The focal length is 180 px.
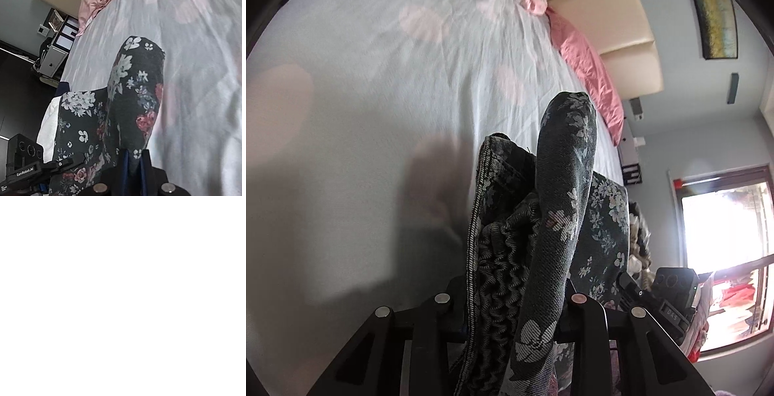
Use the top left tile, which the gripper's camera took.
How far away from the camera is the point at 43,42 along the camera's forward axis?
174.1 centimetres

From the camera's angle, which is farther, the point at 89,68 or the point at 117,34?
the point at 89,68

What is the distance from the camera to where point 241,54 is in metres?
0.156

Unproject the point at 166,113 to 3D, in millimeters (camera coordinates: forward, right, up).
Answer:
(224, 60, -21)

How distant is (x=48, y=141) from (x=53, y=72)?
111.6cm

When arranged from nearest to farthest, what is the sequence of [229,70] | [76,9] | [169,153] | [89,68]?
[229,70] → [169,153] → [89,68] → [76,9]

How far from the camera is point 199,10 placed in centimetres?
24.1

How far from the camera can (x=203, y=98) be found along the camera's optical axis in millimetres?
183

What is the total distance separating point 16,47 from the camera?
178.0 cm

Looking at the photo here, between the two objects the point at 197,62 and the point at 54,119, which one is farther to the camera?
the point at 54,119

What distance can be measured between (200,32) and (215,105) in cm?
11.9

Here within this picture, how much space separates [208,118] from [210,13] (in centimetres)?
16.4

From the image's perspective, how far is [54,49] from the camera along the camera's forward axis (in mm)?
1244

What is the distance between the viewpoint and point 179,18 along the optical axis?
27.7 cm

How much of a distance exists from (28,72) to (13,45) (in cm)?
43.1

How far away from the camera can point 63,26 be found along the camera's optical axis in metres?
1.311

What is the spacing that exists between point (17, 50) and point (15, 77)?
0.374m

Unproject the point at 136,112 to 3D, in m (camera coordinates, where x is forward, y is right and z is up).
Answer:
(0.112, 0.010, -0.009)

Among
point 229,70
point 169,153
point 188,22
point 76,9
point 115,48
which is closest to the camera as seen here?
point 229,70

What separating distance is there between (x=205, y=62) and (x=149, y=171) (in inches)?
6.63

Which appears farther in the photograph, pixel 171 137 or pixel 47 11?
pixel 47 11

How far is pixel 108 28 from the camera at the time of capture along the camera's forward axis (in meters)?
0.607

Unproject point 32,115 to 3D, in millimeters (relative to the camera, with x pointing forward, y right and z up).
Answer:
(1665, -933, -173)
